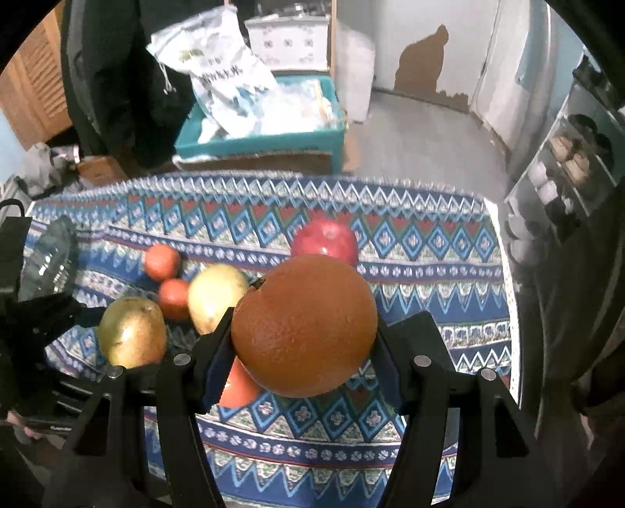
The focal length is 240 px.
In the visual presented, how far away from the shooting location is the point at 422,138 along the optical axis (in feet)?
3.219

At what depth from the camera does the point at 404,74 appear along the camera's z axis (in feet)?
3.563

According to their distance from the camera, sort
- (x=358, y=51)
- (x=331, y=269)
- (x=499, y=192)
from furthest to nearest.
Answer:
(x=499, y=192) → (x=358, y=51) → (x=331, y=269)

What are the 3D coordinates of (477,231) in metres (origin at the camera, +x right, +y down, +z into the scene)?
(0.236, -0.029, 0.261)

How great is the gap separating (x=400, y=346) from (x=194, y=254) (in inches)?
10.82

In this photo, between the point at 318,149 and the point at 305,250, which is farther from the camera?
the point at 318,149

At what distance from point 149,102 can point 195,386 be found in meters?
0.738

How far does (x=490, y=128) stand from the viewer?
103.6 centimetres

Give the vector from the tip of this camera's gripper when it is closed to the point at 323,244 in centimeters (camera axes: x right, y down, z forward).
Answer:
(1.9, -4.4, 9.4)

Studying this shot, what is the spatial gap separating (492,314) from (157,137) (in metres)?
0.911

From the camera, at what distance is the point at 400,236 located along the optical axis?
0.931 feet

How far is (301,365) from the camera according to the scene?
74mm

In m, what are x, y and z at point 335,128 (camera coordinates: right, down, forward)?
(0.064, -0.237, 0.415)

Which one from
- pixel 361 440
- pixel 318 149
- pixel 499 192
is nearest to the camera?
pixel 361 440

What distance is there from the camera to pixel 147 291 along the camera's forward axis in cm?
26.1

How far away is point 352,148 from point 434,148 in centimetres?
64.9

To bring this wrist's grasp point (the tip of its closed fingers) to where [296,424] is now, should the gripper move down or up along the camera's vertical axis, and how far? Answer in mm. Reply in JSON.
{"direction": "down", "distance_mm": 129}

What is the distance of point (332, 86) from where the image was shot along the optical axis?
49.2cm

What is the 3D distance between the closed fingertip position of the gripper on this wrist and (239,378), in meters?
0.099

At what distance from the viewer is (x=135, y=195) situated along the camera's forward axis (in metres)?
0.314

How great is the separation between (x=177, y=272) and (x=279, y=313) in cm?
23.3

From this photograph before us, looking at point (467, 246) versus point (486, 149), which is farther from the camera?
point (486, 149)

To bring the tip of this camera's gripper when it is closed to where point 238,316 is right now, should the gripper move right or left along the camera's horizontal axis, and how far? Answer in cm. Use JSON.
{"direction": "left", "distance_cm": 2.6}

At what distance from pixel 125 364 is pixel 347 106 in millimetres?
1167

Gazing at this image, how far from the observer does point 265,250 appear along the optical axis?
0.290 metres

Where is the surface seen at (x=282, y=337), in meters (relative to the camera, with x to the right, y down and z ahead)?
(-0.006, 0.027, 0.075)

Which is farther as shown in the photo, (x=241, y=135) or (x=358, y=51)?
(x=358, y=51)
